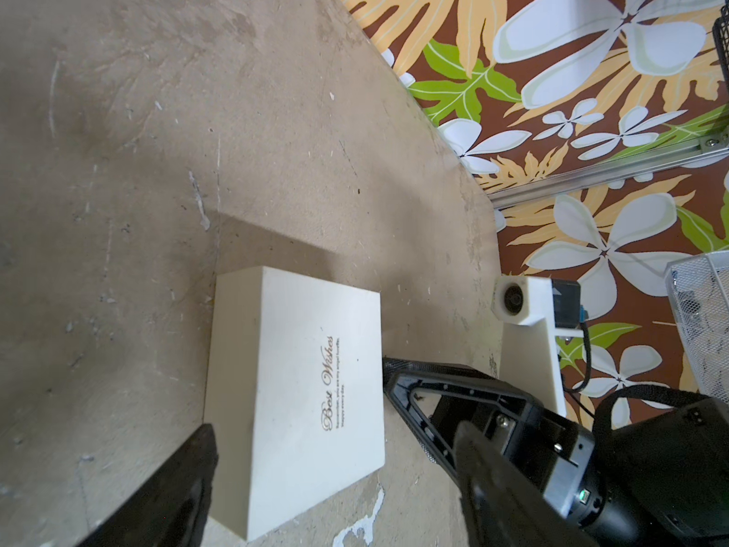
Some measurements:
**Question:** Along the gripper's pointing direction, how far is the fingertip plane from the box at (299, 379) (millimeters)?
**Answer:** about 35 mm

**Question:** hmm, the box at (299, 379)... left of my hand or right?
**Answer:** left

